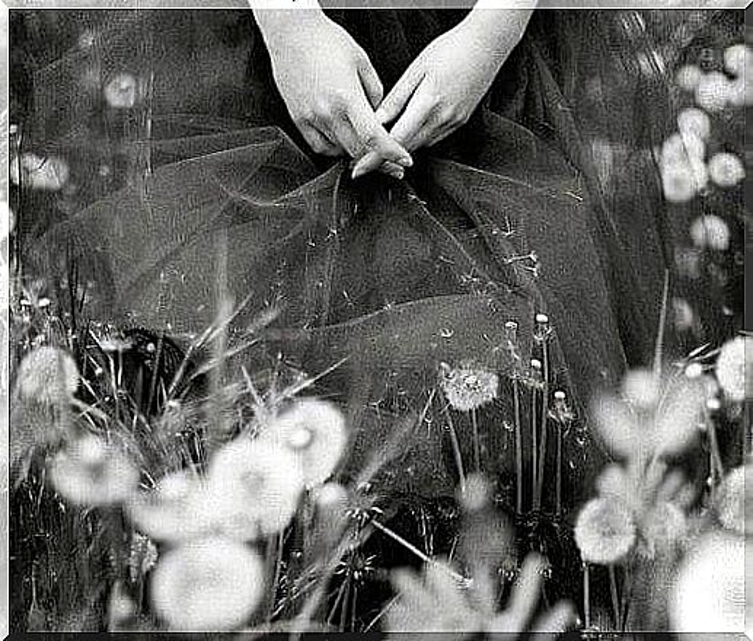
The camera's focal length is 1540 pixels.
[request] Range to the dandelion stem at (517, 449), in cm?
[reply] 127.1 cm
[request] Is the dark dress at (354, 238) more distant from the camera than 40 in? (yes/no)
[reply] yes
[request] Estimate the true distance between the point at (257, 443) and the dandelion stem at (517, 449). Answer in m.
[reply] 0.214 m
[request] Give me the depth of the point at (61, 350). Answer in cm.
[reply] 127.7 cm
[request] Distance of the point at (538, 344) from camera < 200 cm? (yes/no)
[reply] yes
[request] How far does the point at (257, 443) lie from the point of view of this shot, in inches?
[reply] 49.8 in
